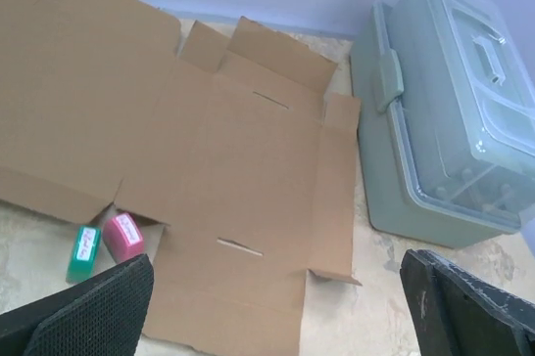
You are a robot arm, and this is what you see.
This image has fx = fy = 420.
### To bring the box at (466, 168) to the cardboard at (54, 110), is the motion to the right or to the left in the image?
left

### On screen, relative to the box at (466, 168), is the cardboard at (54, 110) up or down?
up

